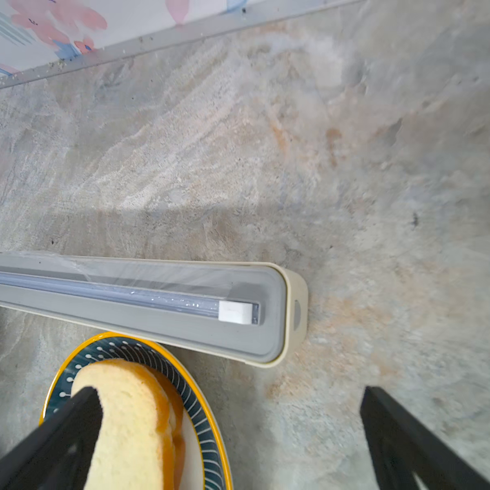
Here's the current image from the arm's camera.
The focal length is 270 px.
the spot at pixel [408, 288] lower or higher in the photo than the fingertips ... Higher.
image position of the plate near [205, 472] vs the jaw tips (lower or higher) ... Lower.
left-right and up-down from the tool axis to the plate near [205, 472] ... 0.02 m left / 0.13 m down.
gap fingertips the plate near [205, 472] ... 0.14 m.
